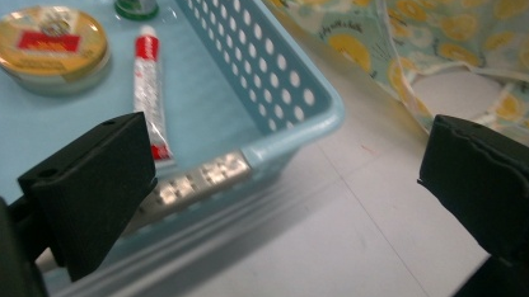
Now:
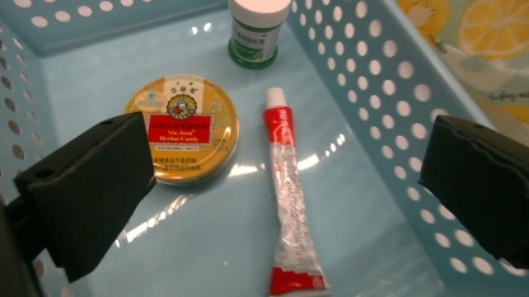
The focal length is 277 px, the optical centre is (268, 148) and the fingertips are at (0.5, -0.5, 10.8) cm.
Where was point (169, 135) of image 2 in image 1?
[39, 45]
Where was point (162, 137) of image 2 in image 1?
[31, 46]
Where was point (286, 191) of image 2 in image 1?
[144, 88]
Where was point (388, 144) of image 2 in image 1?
[233, 60]
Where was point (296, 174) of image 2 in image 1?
[154, 79]
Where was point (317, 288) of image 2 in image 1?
[162, 157]
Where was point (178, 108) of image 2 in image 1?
[52, 29]
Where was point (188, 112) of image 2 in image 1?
[61, 32]
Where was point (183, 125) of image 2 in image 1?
[54, 40]
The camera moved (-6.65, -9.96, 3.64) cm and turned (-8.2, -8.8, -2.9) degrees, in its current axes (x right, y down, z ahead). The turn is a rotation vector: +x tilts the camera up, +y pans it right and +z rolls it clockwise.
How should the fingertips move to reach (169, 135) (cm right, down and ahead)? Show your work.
Match in image 1: (39, 45)
Lens distortion: small
Without the rotation = (39, 45) rotated by (8.2, 8.8, 2.9) degrees = (97, 1)
Parallax in y = 1 - 135 = -134 px
Pixels from centre = 1 - 148 = -147 px
Depth = (focal length × move down - pixels from centre × move ahead) / parallax = (277 × (-9.96) - (-147) × 3.64) / (-134) = (-2758.92 - (-535.08)) / (-134) = -2223.84 / (-134) = 16.6 cm
Right of the camera = (x - centre x) × depth / focal length = (169 - 268) × 16.6 / 277 = -5.9 cm
Down from the camera = (y - centre y) × depth / focal length = (135 - 148) × 16.6 / 277 = -0.8 cm
From the fingertips = (right, down, depth) - fingertips = (-5.9, -0.8, 16.6) - (0.5, -0.5, 10.8) = (-6.4, -0.3, 5.8) cm
If I closed now, would that point be between the fingertips? no
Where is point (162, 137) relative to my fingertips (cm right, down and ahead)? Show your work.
Match in image 1: (31, 46)
Lens distortion: small
Without the rotation = (31, 46) rotated by (8.2, 8.8, 2.9) degrees = (90, 2)
Parallax in y = 2 - 137 = -135 px
Pixels from centre = 2 - 148 = -146 px
Depth = (focal length × move down - pixels from centre × move ahead) / parallax = (277 × (-9.96) - (-146) × 3.64) / (-135) = (-2758.92 - (-531.44)) / (-135) = -2227.48 / (-135) = 16.5 cm
Right of the camera = (x - centre x) × depth / focal length = (162 - 268) × 16.5 / 277 = -6.3 cm
Down from the camera = (y - centre y) × depth / focal length = (137 - 148) × 16.5 / 277 = -0.7 cm
From the fingertips = (right, down, depth) - fingertips = (-6.3, -0.7, 16.5) - (0.5, -0.5, 10.8) = (-6.8, -0.2, 5.7) cm
If I closed now, would that point be between the fingertips? no
